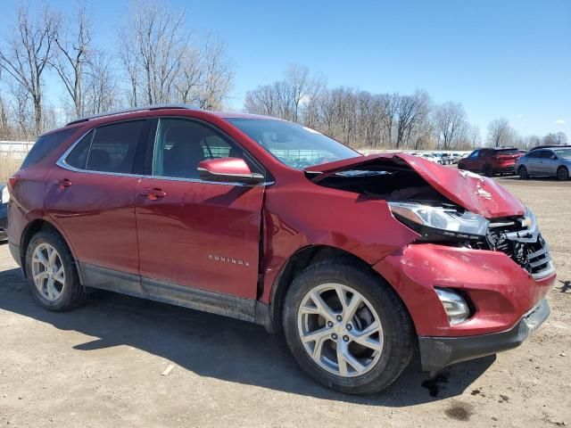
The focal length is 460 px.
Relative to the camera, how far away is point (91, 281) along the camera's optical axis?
4.18 m

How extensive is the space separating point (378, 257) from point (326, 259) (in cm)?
40

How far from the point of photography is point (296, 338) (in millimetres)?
3025

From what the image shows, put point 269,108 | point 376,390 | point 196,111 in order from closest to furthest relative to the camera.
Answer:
point 376,390
point 196,111
point 269,108

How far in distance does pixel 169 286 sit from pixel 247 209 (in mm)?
997

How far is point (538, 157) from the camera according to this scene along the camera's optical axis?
2244 centimetres

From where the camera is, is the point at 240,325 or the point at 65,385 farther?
the point at 240,325

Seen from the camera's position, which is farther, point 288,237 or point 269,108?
point 269,108

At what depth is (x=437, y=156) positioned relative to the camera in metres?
60.9

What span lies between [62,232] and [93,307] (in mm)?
834

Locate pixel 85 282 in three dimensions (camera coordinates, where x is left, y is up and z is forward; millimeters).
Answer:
(1843, -628, 4238)

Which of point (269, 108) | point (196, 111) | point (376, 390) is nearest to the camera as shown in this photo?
point (376, 390)

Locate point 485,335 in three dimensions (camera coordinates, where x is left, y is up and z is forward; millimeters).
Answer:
(-1119, -680, 2572)

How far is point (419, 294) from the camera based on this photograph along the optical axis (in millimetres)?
2529

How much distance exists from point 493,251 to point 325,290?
101 centimetres

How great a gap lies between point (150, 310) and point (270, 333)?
1.54 m

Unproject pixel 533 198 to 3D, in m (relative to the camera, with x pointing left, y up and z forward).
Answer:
(-7.31, 0.46, 13.60)

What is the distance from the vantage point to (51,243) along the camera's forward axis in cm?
440

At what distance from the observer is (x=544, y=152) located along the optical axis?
22.3 meters

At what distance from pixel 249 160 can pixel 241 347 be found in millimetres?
1474

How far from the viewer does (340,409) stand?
2713 mm

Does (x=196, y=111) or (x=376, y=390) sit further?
(x=196, y=111)

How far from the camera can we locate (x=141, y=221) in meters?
3.68
